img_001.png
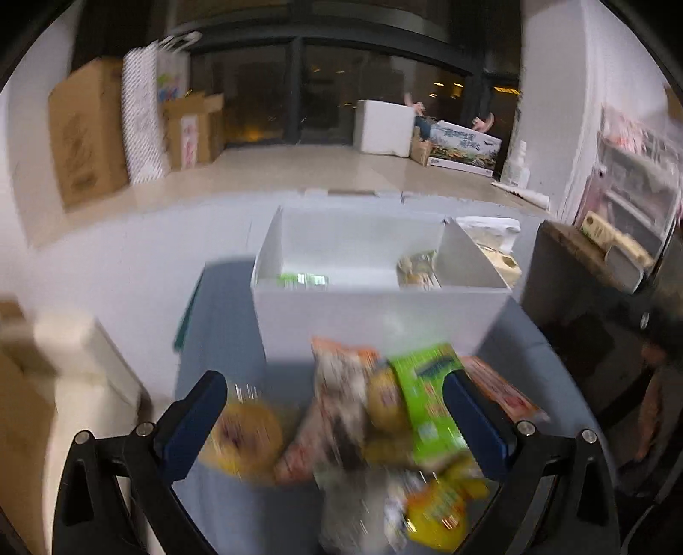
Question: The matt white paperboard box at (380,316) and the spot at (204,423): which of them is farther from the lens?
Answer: The matt white paperboard box at (380,316).

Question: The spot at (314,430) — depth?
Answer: Approximately 20.5 centimeters.

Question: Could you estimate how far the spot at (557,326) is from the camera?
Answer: Approximately 102.4 centimeters.

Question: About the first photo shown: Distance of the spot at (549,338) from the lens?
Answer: Approximately 103.1 centimeters.

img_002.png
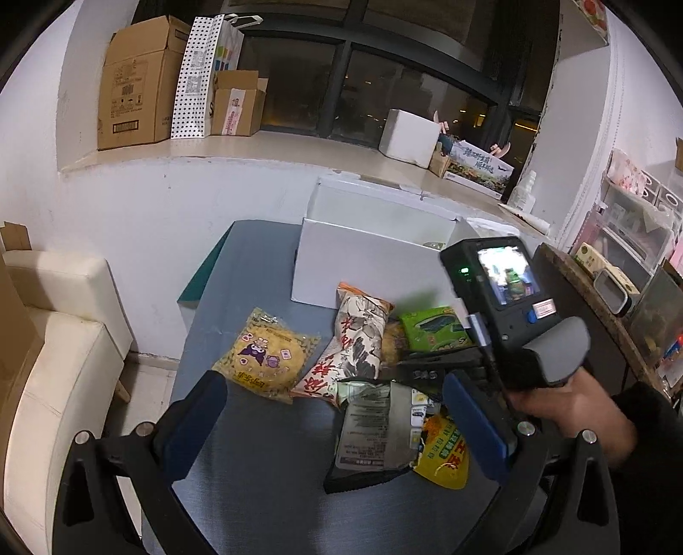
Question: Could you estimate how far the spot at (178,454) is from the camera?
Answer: Approximately 5.6 centimeters.

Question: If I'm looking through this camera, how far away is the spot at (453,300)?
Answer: Approximately 34.2 centimeters.

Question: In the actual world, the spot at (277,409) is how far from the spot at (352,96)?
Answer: Approximately 103.2 centimeters.

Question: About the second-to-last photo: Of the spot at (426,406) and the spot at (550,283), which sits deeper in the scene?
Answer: The spot at (550,283).

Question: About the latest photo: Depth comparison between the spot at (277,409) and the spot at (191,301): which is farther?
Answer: The spot at (191,301).

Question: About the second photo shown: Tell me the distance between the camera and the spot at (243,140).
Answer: Approximately 60.7 centimeters.

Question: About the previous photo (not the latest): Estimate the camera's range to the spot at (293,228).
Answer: Approximately 41.8 centimeters.

